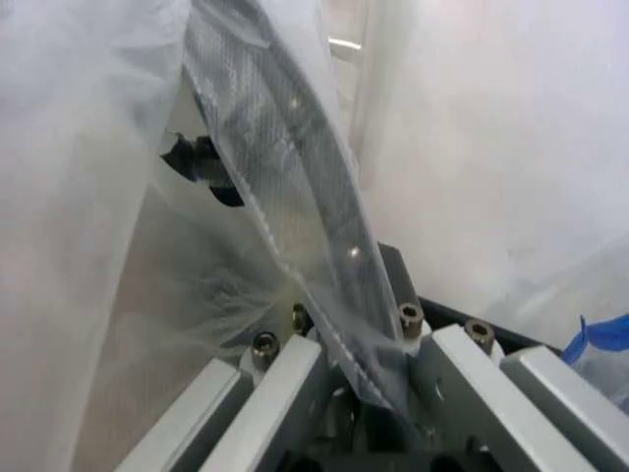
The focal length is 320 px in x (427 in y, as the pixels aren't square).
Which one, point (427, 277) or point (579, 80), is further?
point (427, 277)

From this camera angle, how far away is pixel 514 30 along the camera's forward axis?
303 mm

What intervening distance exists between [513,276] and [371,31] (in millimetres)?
301

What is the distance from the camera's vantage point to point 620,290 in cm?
37.3

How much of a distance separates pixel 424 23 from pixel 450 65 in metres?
0.044

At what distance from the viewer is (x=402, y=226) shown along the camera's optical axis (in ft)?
1.502

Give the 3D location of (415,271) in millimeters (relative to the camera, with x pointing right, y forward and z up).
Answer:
(159, 486, -34)

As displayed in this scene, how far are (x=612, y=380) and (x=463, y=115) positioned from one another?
0.244 meters

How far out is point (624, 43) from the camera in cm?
27.7

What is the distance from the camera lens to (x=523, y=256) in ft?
1.322

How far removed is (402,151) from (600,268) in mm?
253

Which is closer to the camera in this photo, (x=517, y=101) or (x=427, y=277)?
(x=517, y=101)

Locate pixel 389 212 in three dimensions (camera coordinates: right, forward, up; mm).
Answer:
(113, 456, 31)

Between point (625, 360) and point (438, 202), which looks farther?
point (438, 202)

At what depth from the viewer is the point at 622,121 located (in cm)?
30.2

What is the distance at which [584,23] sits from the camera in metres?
0.281

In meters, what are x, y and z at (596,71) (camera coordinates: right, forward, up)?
(0.267, 0.293, 0.120)

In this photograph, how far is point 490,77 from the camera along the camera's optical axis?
0.329m

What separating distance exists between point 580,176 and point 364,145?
0.239m

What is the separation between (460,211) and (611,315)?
20.4cm

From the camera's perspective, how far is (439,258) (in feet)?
1.497
